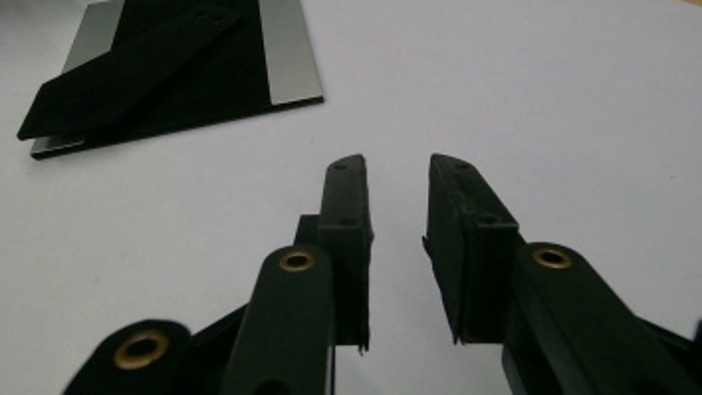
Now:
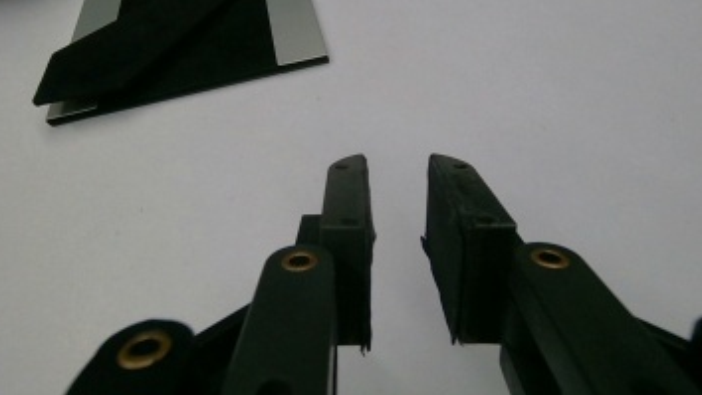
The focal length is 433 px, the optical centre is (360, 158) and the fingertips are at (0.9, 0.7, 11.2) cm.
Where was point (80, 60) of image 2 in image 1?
[69, 92]
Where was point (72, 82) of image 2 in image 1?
[60, 115]
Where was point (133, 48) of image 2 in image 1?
[125, 81]
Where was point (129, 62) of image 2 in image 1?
[120, 96]
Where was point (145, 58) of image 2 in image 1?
[137, 92]
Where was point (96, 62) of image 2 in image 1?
[85, 95]
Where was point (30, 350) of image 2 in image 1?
out of view
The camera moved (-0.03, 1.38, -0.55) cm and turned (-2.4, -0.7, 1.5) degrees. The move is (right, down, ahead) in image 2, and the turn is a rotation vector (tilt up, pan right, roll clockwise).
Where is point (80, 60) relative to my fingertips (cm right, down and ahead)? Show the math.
Match in image 1: (69, 92)
Lens distortion: small
With the camera's turn undone = (69, 92) rotated by (2.4, 0.7, -1.5) degrees = (73, 82)
Shift in y = 82 − 60 = 22 px
Pixels from centre = 82 − 158 = -76 px
Depth = (focal length × move down − pixels from centre × move ahead) / shift = (433 × 1.38 − (-76) × (-0.55)) / 22 = (597.54 − 41.8) / 22 = 555.74 / 22 = 25.3 cm
Right of the camera ≈ -16.5 cm
Down from the camera ≈ -5.8 cm
Offset = (right, down, depth) − fingertips = (-16.5, -5.8, 25.3) − (0.9, 0.7, 11.2) = (-17.4, -6.5, 14.1) cm
Is that point where the fingertips would close? no
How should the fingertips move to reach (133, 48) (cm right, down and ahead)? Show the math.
Match in image 1: (125, 81)
Lens distortion: small
With the camera's turn undone = (125, 81) rotated by (2.4, 0.7, -1.5) degrees = (128, 69)
Shift in y = 69 − 48 = 21 px
Pixels from centre = 69 − 158 = -89 px
Depth = (focal length × move down − pixels from centre × move ahead) / shift = (433 × 1.38 − (-89) × (-0.55)) / 21 = (597.54 − 48.95) / 21 = 548.59 / 21 = 26.1 cm
Right of the camera = (x − centre x) × depth / focal length = (133 − 360) × 26.1 / 433 = -13.7 cm
Down from the camera = (y − centre y) × depth / focal length = (48 − 158) × 26.1 / 433 = -6.6 cm
Offset = (right, down, depth) − fingertips = (-13.7, -6.6, 26.1) − (0.9, 0.7, 11.2) = (-14.6, -7.3, 14.9) cm
Is that point where the fingertips would close? no
